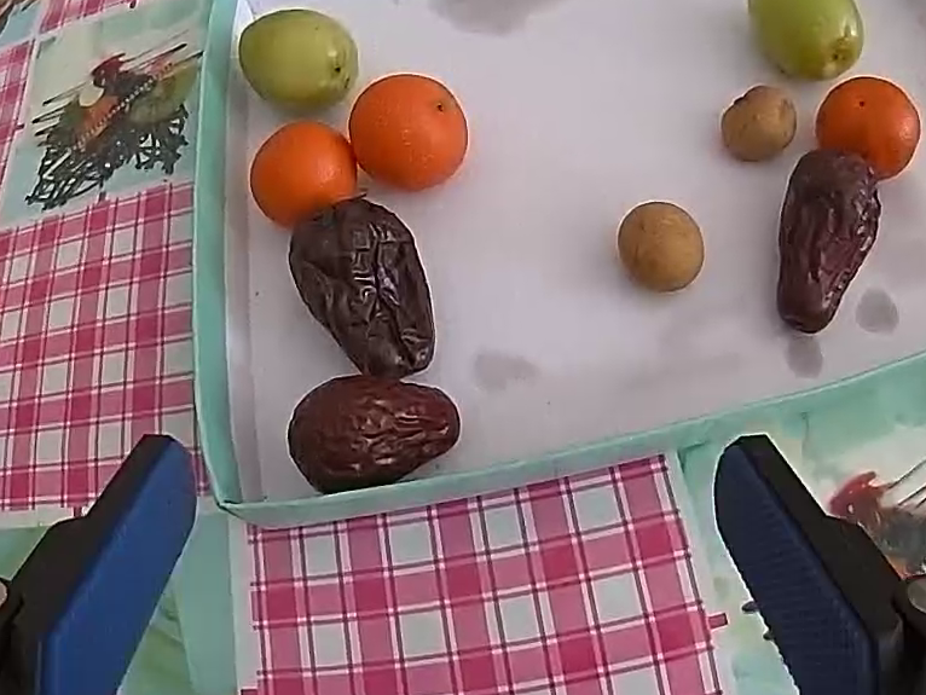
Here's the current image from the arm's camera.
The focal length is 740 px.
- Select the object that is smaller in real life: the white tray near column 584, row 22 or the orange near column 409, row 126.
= orange
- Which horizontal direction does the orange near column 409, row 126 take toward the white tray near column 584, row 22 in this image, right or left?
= right
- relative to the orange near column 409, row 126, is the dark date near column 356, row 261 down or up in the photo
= down
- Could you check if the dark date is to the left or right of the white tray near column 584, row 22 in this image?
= left
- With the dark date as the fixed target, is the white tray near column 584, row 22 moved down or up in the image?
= down
